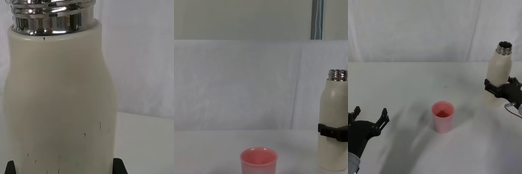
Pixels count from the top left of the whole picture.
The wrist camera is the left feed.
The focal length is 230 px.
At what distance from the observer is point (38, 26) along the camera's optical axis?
0.352 feet

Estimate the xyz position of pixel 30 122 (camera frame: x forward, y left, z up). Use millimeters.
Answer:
(122, 31, -19)

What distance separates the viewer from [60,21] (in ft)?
0.35

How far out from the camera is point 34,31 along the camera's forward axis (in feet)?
0.36

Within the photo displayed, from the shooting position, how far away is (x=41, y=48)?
0.11 metres

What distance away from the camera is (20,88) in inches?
4.61

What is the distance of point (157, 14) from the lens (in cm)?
39.0

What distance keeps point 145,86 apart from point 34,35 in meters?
0.37

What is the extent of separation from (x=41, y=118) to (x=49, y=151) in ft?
0.07

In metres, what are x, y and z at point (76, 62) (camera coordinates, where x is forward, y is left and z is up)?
(0.112, 0.005, 0.012)

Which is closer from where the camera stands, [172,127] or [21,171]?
[21,171]

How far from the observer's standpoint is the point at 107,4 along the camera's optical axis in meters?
0.40

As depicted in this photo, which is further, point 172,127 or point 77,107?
point 172,127

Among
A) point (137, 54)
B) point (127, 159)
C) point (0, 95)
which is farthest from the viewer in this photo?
point (0, 95)

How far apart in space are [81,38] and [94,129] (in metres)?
0.05

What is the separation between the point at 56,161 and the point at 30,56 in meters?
0.06

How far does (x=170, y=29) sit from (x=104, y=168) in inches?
12.31

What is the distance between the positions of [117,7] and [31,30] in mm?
316

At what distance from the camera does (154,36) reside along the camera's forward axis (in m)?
0.41

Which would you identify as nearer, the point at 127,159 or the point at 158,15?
the point at 127,159

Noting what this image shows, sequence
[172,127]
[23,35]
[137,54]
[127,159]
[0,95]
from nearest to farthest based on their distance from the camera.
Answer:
[23,35]
[127,159]
[172,127]
[137,54]
[0,95]

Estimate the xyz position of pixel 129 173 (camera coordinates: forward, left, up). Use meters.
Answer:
(0.294, -0.052, -0.108)

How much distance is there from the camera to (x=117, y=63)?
44.1 cm
